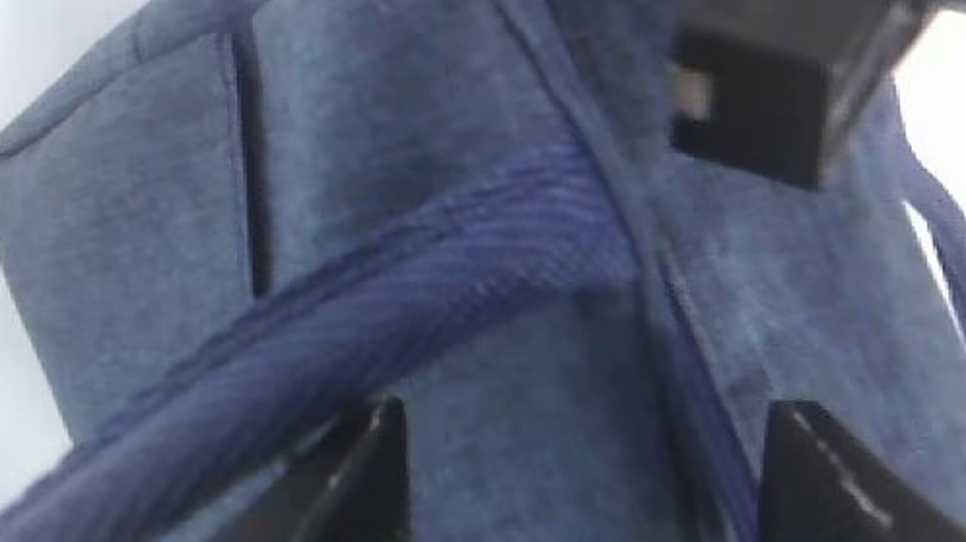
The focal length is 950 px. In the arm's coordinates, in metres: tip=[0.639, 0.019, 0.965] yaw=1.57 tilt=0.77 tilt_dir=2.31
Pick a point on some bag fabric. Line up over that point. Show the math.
Bag fabric: pixel (533, 370)
Going straight down, the gripper lands at: (555, 464)
Gap right in the picture ≈ -0.003 m
Gap up in the picture ≈ 0.012 m
Picture right, in the arm's axes = (cos(yaw), sin(yaw)) = (cos(1.57), sin(1.57)) = (0.001, 1.000)
Picture up, in the arm's axes = (-sin(yaw), cos(yaw)) = (-1.000, 0.001)
Move = gap right × picture right + gap up × picture up = -0.003 × (0.001, 1.000) + 0.012 × (-1.000, 0.001) = (-0.012, -0.003) m
Target = tip + move = (0.639, 0.019) + (-0.012, -0.003) = (0.627, 0.016) m
Length of the move = √((-0.012)² + (-0.003)²) = 0.012 m
Lined up already (within 0.02 m)? 0.012 < 0.02, so yes
